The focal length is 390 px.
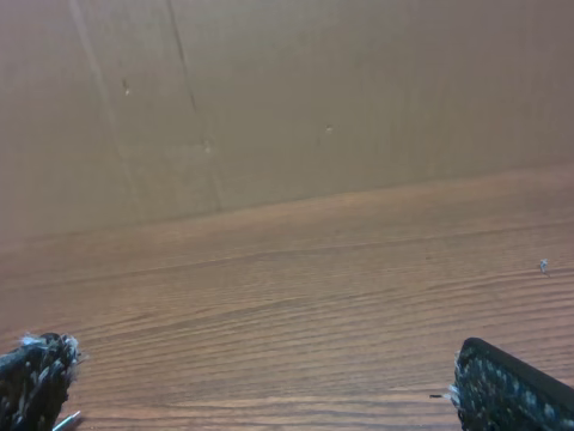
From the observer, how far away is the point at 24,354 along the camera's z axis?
76mm

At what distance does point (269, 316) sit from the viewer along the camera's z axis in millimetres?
395

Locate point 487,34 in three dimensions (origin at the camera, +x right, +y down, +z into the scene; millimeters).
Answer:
(270, -245, 531)

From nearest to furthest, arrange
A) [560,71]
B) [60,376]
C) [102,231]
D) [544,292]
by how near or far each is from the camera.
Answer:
[60,376] → [544,292] → [560,71] → [102,231]

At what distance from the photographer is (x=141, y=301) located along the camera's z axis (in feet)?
1.504

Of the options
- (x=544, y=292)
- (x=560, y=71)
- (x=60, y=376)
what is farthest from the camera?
(x=560, y=71)

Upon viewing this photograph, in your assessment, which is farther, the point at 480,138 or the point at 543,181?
the point at 480,138

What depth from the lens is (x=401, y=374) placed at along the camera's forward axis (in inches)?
12.10

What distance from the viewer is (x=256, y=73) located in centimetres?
56.2

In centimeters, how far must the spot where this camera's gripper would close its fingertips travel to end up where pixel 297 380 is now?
24.5

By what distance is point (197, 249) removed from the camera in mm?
550

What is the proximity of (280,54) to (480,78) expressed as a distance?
0.283m

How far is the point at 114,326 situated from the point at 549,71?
2.146 feet

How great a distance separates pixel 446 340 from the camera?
329 millimetres

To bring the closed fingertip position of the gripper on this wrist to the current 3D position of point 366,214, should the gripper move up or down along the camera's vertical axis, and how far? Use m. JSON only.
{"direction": "up", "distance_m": 0.035}

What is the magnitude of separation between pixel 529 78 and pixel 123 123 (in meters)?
0.600

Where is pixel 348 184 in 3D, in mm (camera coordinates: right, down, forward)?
(98, -49, 627)

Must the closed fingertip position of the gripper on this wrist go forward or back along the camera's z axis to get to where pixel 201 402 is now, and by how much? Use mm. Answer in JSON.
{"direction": "forward", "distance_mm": 218}

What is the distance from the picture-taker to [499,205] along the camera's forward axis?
1.688 ft

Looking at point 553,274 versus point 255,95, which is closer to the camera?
point 553,274

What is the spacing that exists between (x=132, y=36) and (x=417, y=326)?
530mm

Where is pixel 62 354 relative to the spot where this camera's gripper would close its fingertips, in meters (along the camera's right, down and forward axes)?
(-0.047, -0.002, -0.008)

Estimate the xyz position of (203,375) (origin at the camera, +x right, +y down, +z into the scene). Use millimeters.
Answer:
(-73, 141, 338)

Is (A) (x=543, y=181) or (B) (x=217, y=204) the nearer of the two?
(A) (x=543, y=181)

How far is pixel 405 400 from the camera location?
0.285 m

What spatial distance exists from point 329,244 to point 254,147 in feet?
0.687

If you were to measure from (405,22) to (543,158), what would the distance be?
0.966ft
